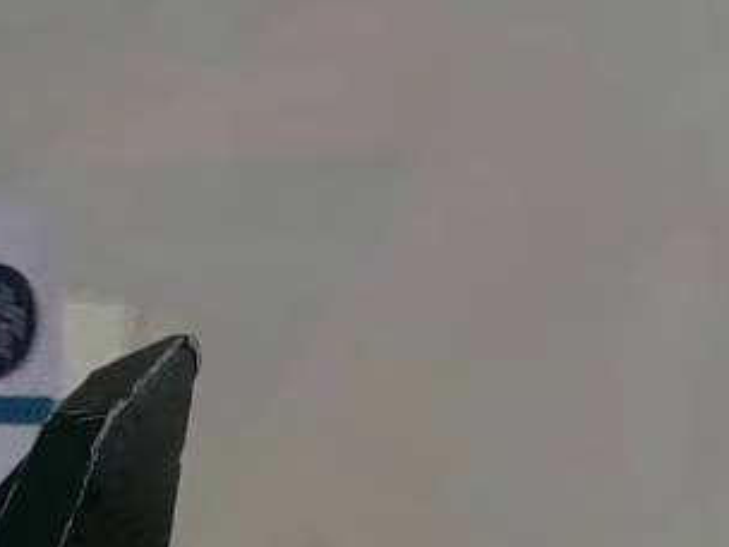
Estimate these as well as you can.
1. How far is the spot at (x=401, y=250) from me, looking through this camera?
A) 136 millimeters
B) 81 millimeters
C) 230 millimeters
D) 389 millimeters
D)
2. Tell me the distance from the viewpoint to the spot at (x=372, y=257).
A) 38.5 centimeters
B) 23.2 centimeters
A)
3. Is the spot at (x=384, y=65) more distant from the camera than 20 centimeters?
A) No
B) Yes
B)
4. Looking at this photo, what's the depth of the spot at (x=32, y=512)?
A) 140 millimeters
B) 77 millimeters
B)
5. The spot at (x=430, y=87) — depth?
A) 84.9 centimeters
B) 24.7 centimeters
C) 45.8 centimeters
C)
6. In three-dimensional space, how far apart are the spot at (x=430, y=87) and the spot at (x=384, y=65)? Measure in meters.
0.025 meters.
